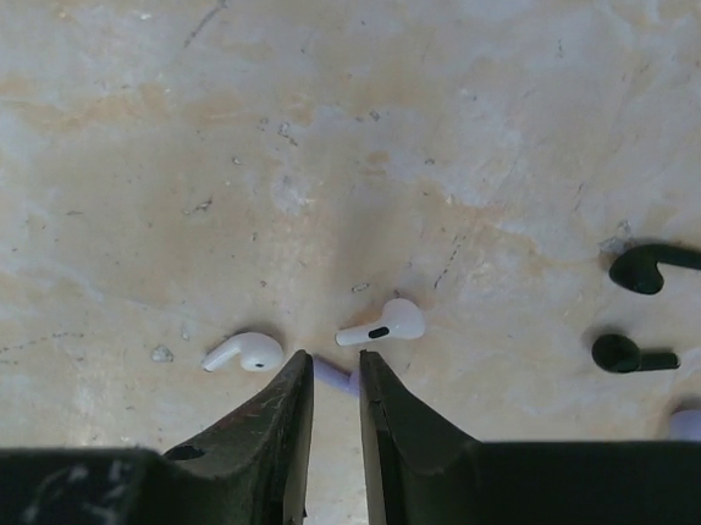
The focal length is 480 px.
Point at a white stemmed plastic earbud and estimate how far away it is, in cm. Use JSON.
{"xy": [261, 351], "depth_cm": 17.5}
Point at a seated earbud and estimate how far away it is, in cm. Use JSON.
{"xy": [614, 353], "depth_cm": 16.5}
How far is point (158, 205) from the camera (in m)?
0.164
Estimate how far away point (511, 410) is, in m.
0.189
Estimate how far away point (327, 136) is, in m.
0.149
